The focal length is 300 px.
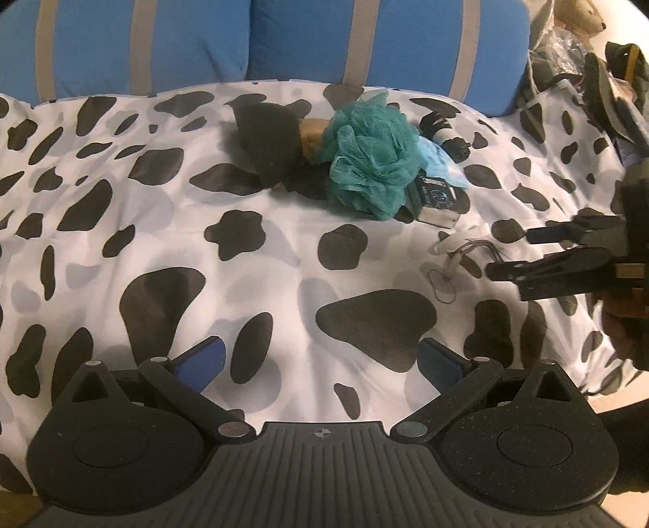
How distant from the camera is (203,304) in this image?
0.233 meters

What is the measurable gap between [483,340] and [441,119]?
0.356 meters

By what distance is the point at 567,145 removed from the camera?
44.5 centimetres

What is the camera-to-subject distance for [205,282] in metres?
0.246

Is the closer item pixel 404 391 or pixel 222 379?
pixel 222 379

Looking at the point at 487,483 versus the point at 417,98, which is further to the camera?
the point at 417,98

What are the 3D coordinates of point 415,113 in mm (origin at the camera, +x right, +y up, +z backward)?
(163, 277, -462)

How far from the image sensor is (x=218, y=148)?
13.33 inches

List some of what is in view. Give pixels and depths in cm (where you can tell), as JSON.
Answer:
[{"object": "pale blue packet", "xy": [440, 163], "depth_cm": 36.2}, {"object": "black box", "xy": [436, 199], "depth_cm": 31.8}, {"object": "clutter", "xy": [588, 61]}, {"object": "teal mesh bath puff", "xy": [371, 159]}]

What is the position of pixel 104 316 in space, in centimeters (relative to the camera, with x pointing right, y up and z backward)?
(-18.3, -3.8, -20.2)

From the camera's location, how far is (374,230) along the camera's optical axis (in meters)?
0.310

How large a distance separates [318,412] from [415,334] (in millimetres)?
107

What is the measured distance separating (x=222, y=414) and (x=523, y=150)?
68.0 centimetres

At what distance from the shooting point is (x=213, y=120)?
1.198 feet

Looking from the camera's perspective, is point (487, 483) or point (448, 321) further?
point (448, 321)

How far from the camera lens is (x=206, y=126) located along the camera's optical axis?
1.168ft

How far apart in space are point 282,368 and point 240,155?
258 mm

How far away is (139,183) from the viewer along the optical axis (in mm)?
286
